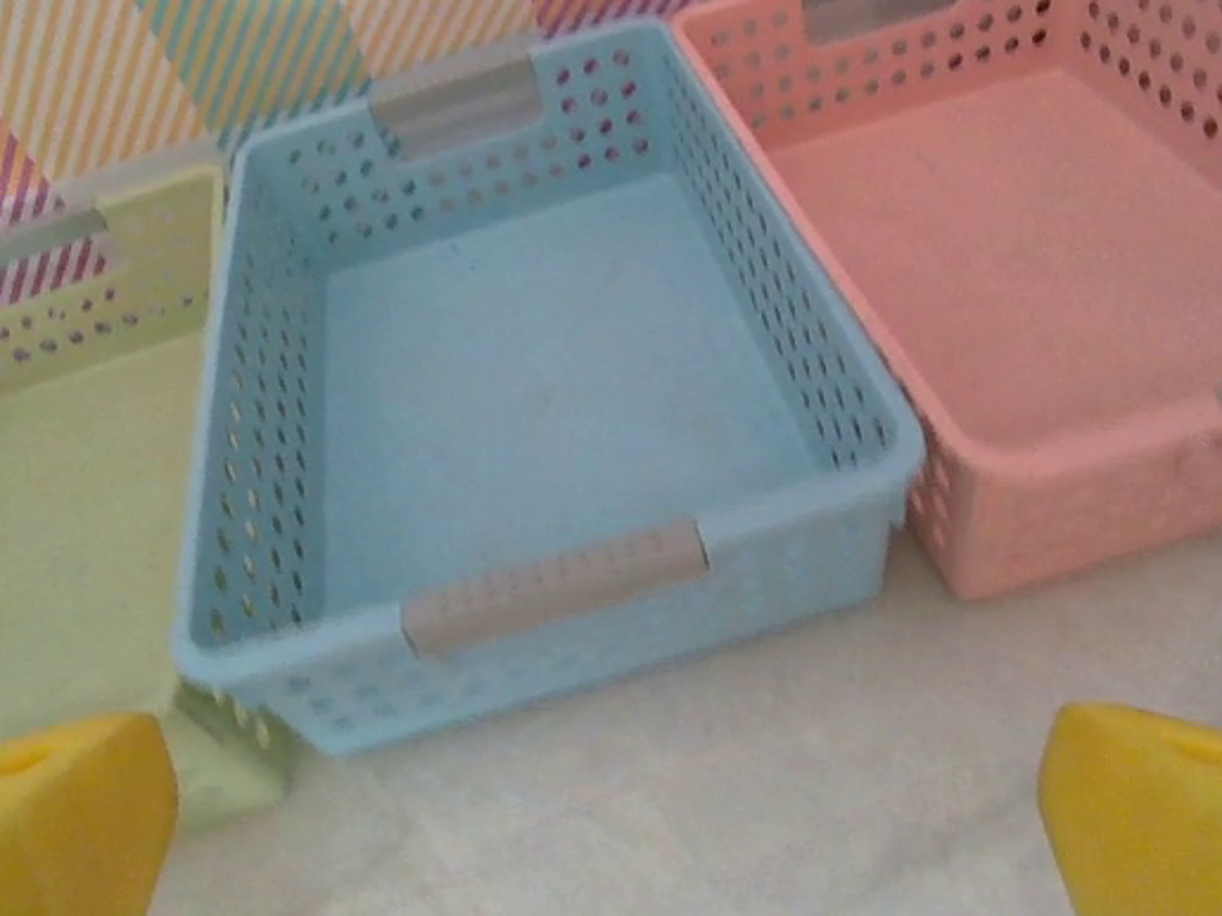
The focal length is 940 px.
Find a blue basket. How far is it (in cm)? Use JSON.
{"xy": [556, 428], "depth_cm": 38.3}
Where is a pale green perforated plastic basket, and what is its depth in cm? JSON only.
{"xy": [17, 437], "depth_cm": 45.7}
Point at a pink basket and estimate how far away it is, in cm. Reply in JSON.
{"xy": [1071, 183], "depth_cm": 41.9}
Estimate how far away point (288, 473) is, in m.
0.355
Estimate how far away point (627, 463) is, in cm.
36.3
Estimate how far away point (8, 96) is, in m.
0.441
